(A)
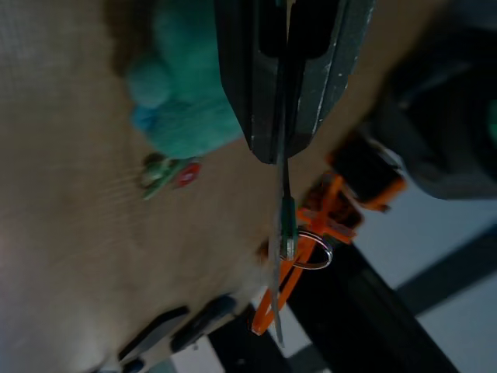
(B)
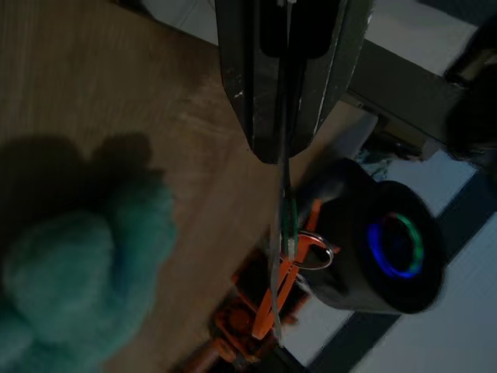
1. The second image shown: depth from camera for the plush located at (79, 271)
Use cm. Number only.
9.6
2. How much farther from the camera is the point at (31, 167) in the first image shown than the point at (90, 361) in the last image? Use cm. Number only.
4.4
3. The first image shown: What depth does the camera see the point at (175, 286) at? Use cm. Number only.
50.3
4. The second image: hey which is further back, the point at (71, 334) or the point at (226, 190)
point at (226, 190)
